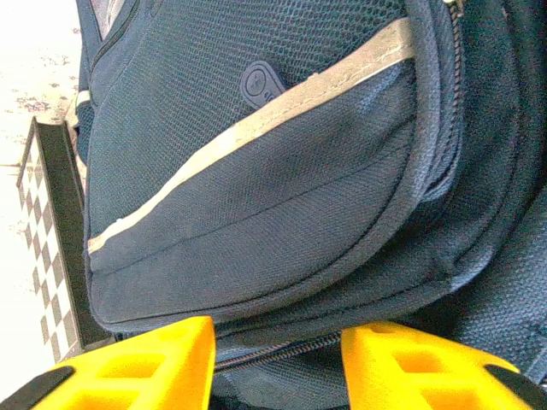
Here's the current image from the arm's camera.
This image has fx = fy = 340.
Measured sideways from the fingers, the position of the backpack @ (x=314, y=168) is 0.8 cm right.
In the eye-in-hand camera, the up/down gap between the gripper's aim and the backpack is 4.6 cm up.
